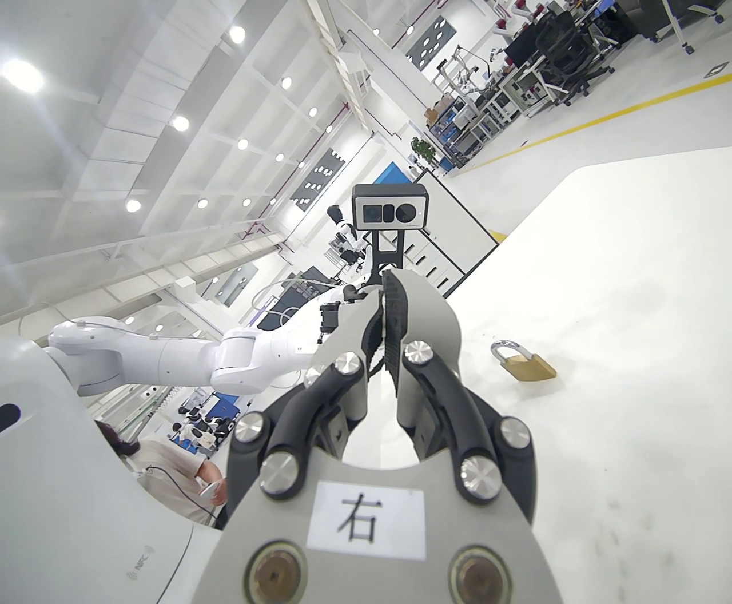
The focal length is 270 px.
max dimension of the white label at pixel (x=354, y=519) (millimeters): 25
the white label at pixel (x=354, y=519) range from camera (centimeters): 5.7
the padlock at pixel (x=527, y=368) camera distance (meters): 0.280
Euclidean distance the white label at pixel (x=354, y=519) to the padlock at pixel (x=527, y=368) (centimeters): 27.8
